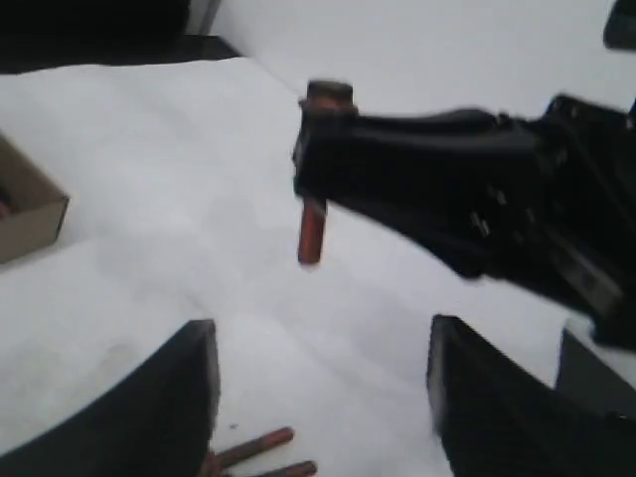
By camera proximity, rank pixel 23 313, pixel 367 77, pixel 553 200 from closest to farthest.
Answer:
pixel 553 200, pixel 23 313, pixel 367 77

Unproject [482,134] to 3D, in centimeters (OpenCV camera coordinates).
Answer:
(5.6, -2.8, 16.7)

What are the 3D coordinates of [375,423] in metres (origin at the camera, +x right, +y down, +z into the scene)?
(0.040, 0.146, 0.348)

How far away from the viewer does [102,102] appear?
437mm

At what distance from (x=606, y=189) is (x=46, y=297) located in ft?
0.975

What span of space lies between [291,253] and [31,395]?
21.4 centimetres

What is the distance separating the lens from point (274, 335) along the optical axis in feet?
1.172

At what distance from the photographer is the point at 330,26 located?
0.691 m

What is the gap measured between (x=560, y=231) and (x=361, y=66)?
0.574 meters

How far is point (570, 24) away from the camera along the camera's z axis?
1.708 feet

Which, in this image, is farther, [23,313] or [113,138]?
[113,138]

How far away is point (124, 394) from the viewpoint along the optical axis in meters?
0.083

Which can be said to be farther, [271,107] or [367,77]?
[367,77]

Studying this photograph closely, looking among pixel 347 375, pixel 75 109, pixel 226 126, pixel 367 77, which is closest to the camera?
pixel 347 375

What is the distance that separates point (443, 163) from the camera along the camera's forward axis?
0.495 ft

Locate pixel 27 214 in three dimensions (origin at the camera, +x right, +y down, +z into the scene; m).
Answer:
(-0.180, -0.002, 0.306)

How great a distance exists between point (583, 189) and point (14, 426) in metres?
0.276

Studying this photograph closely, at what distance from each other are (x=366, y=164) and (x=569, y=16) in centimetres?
48.0

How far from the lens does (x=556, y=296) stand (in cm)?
15.9

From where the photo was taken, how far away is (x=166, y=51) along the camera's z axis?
1.910 ft

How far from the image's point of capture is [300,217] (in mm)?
457

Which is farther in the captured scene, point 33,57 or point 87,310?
point 33,57

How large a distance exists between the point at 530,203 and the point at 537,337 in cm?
40.7
